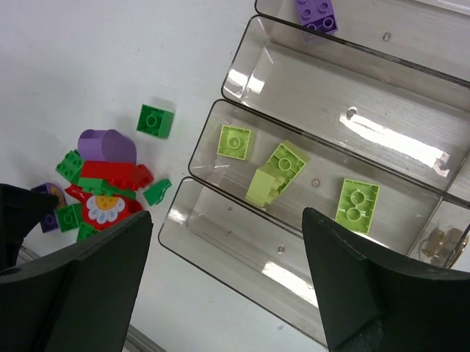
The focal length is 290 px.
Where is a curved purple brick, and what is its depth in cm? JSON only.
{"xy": [98, 144], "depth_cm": 30.5}
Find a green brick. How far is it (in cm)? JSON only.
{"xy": [358, 199], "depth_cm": 27.0}
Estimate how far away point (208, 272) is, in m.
0.344
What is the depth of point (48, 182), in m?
0.389
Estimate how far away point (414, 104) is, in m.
0.271
